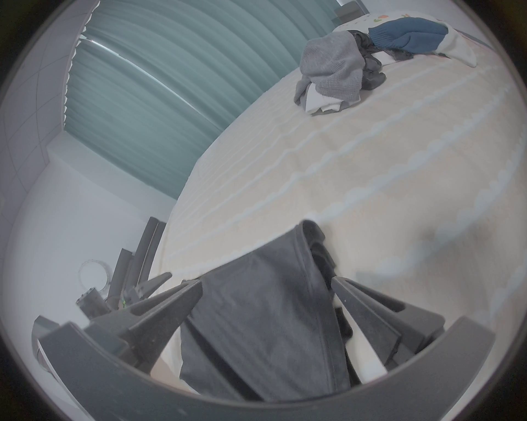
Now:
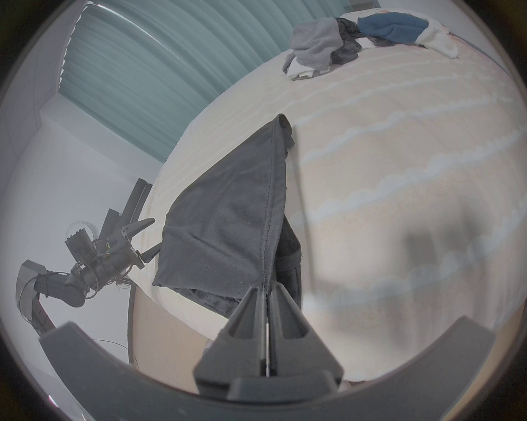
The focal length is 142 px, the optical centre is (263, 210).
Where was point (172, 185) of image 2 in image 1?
[184, 244]
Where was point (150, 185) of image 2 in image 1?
[162, 224]
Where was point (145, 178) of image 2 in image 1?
[157, 216]
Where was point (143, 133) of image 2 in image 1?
[151, 172]
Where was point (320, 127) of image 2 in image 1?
[391, 214]
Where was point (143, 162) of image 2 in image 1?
[154, 200]
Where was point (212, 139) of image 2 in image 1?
[223, 193]
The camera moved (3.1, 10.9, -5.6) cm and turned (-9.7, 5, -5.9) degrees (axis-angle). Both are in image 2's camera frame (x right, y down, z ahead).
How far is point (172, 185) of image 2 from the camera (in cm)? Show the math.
Match in image 1: (184, 244)
Lens distortion: too large to triangulate
Depth by eye ≈ 48.6 cm
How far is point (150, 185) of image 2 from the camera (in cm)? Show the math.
Match in image 1: (162, 224)
Lens distortion: too large to triangulate
Depth by eye ≈ 193.0 cm
